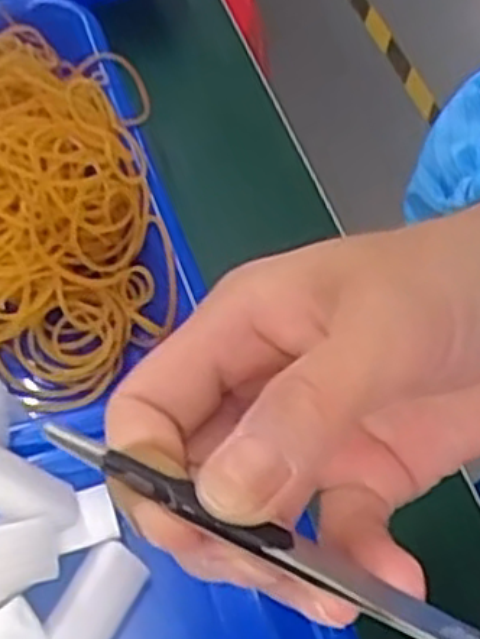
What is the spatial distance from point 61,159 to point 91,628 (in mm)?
176

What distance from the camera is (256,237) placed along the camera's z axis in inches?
19.80

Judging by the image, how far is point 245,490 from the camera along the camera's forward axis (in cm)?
19.7

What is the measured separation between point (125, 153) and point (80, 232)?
0.118ft

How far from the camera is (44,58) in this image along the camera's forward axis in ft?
1.454

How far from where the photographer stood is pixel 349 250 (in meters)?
0.237

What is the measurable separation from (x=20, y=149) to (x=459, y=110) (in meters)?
0.172

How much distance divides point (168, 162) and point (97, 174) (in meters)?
0.091

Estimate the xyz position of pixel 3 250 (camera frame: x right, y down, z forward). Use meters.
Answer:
(-0.086, -0.024, 0.359)

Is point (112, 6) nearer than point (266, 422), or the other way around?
point (266, 422)

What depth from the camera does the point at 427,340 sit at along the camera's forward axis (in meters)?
0.212

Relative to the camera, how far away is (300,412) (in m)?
0.202

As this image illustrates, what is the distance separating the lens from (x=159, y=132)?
17.66 inches

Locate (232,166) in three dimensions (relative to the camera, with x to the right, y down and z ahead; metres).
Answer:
(-0.003, -0.074, 0.478)

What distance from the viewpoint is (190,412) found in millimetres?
232

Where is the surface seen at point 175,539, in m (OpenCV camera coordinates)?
(-0.014, 0.048, 0.202)

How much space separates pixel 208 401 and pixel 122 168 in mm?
168

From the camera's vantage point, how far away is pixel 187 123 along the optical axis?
45.6 centimetres

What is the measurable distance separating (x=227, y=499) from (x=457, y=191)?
0.127m
